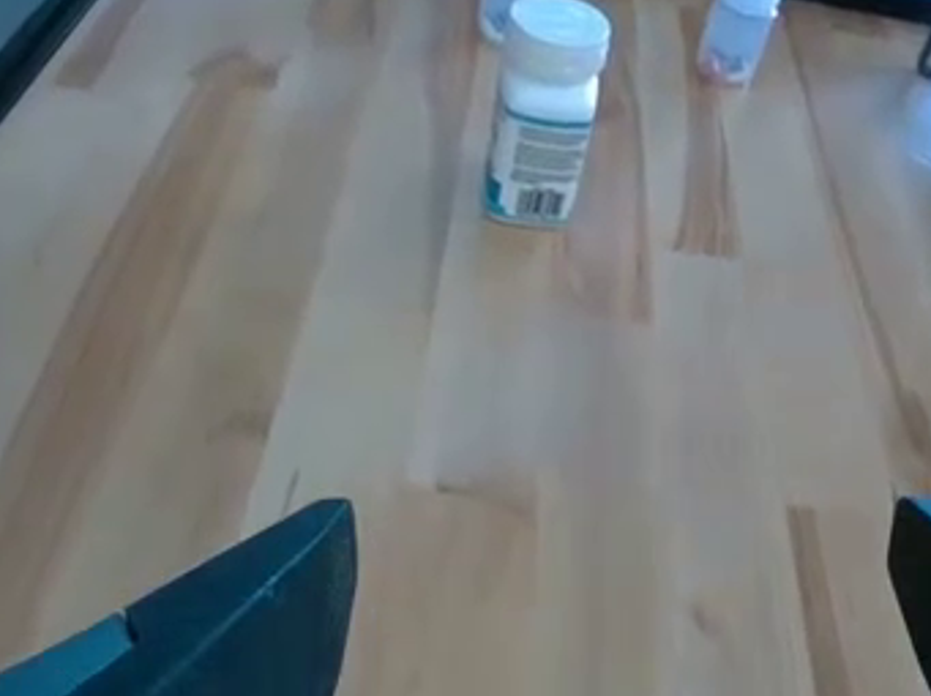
<question>Determine the left-right offset of the Melatonin bottle @ [547, 105] from the fingertips. (in m) Tell me briefly.</question>
<answer>Close to 0.019 metres left.</answer>
<question>Distance from the jaw tips to the Melatonin bottle @ [547, 105] along the approach axis? (in m) Tell me briefly.</question>
<answer>0.263 metres forward.</answer>
<question>In the wrist camera image, does the gripper need to move up or down to point straight at the Melatonin bottle @ [547, 105]? Tell me briefly.</question>
<answer>Should be up.</answer>
